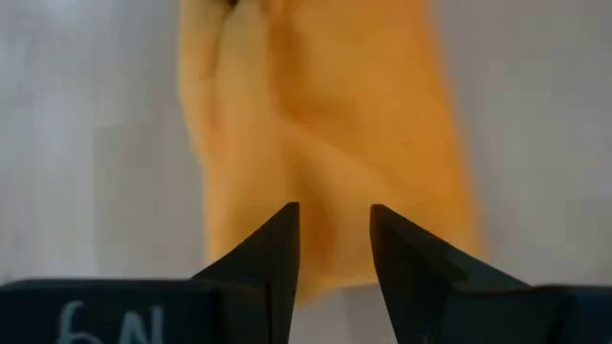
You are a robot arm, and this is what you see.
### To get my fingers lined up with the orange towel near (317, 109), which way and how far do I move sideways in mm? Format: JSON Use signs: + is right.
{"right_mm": -3}

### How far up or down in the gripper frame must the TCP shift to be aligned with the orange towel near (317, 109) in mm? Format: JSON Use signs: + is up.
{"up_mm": 31}

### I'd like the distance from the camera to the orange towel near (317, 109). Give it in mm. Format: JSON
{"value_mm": 156}

